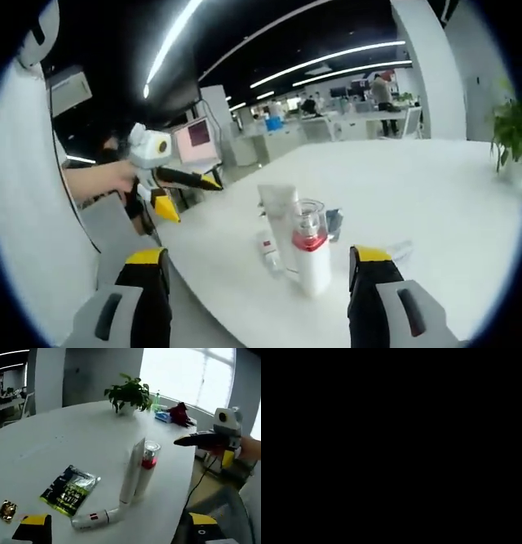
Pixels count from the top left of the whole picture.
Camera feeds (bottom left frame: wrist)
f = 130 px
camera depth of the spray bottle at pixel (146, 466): 264 millimeters
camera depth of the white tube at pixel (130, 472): 228 millimeters
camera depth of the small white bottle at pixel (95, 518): 228 millimeters
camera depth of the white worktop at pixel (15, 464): 327 millimeters
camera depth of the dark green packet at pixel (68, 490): 302 millimeters
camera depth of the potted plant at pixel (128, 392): 917 millimeters
